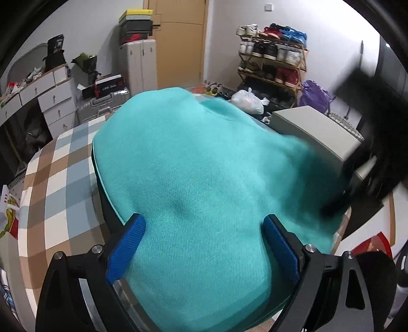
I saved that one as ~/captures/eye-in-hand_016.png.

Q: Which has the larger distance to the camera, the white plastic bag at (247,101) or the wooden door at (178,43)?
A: the wooden door
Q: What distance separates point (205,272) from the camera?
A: 9 centimeters
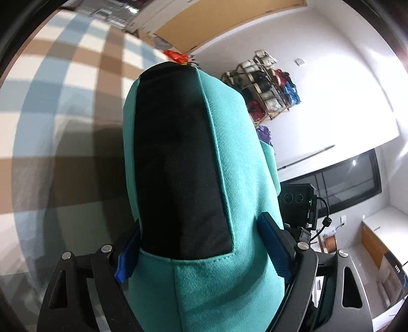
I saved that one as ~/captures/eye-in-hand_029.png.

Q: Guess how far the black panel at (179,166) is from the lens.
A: 9 centimeters
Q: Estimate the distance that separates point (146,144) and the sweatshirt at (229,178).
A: 6 centimeters
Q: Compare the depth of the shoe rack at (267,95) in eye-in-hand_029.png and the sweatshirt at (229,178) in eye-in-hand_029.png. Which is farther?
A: the shoe rack
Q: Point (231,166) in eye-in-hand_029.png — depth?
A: 10 centimeters
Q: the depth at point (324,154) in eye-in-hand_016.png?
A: 34 centimeters
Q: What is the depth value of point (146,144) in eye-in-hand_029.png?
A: 10 centimeters
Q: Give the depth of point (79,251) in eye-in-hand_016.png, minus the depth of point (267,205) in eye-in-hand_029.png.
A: 3 centimeters
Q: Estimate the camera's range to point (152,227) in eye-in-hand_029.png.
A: 9 centimeters
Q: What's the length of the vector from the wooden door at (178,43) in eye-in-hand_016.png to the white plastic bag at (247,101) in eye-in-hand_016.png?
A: 116 centimeters
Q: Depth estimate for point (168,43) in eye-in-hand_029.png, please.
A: 140 centimeters
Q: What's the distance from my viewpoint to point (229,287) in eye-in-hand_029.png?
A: 8 centimeters
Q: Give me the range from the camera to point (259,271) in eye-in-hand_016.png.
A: 8 centimeters
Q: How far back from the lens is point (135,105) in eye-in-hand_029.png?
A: 10 centimeters
